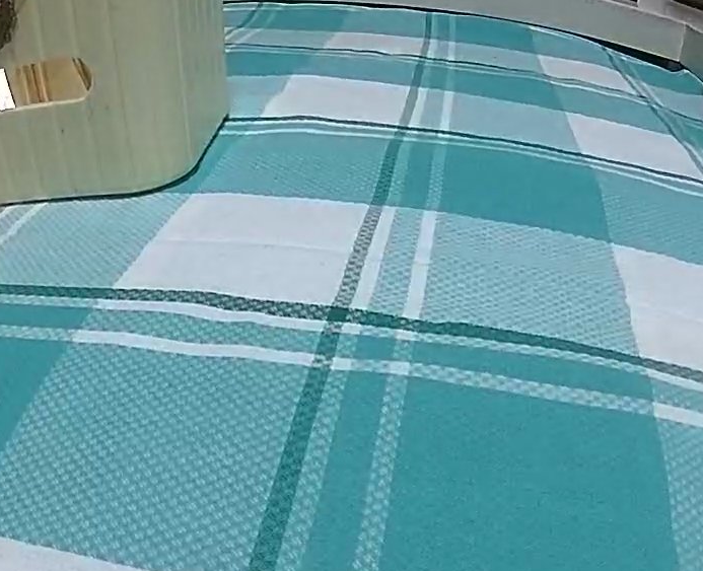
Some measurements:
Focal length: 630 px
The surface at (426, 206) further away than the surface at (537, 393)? yes
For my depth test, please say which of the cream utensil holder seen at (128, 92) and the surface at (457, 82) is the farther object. the surface at (457, 82)
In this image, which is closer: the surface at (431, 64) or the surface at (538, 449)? the surface at (538, 449)
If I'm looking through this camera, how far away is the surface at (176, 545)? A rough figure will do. 125 mm
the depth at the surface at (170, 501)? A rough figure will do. 134 mm
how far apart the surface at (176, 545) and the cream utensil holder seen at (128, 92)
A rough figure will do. 185 mm
